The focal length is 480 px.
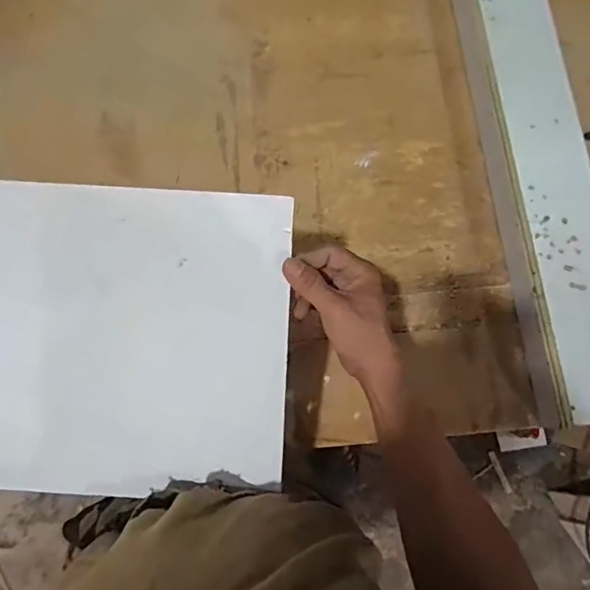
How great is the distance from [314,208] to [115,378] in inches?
13.82

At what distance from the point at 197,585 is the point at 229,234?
25.5 centimetres

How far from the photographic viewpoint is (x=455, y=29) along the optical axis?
0.725 meters

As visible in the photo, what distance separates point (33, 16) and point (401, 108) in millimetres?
598

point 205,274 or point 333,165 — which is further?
point 333,165

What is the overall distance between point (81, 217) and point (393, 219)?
417 mm

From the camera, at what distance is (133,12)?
0.781 metres

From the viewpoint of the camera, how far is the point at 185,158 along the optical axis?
0.716 metres

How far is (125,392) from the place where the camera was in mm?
507

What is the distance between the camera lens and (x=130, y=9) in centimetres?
78.1

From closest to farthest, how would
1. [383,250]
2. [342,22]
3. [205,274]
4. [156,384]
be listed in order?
[205,274], [156,384], [383,250], [342,22]

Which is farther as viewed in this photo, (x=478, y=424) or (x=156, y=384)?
(x=478, y=424)

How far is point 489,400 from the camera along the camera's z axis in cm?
61.6

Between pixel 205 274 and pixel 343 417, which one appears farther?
pixel 343 417

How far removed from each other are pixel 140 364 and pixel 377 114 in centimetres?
50.3

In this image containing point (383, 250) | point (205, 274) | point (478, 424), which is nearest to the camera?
point (205, 274)

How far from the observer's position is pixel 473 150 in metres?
0.697

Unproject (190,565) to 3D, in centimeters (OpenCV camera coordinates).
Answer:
(-6.6, 17.1, 30.6)

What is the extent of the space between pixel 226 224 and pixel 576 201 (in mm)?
517

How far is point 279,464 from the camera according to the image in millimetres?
458

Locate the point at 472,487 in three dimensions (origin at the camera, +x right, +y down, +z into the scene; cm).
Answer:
(14.7, 15.9, 38.9)

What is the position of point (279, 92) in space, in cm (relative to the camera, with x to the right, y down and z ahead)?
(-2.4, -31.4, 73.5)

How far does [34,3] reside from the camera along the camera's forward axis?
2.527ft
